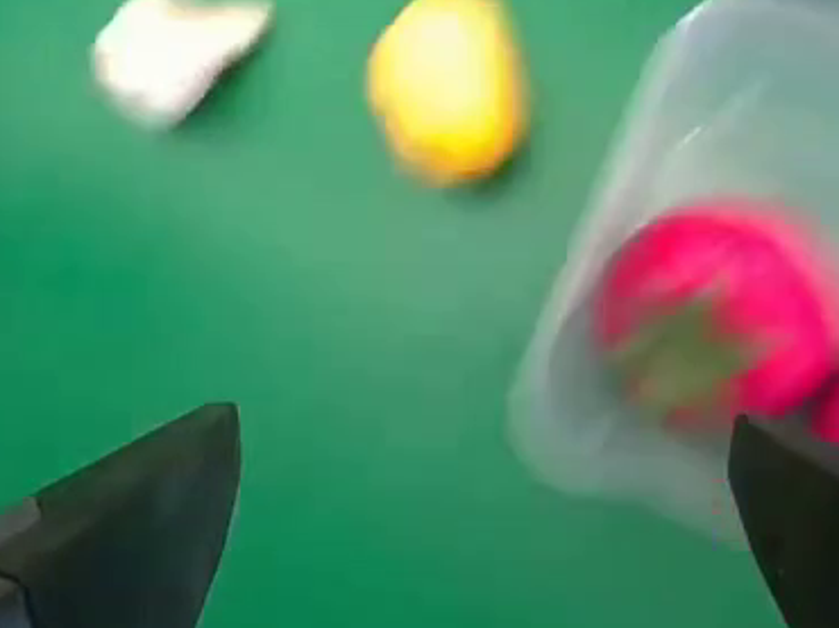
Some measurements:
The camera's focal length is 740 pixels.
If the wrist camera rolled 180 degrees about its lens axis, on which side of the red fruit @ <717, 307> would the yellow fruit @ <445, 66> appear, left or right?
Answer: Right.
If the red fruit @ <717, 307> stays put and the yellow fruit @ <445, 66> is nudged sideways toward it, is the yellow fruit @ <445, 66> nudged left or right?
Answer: Right.
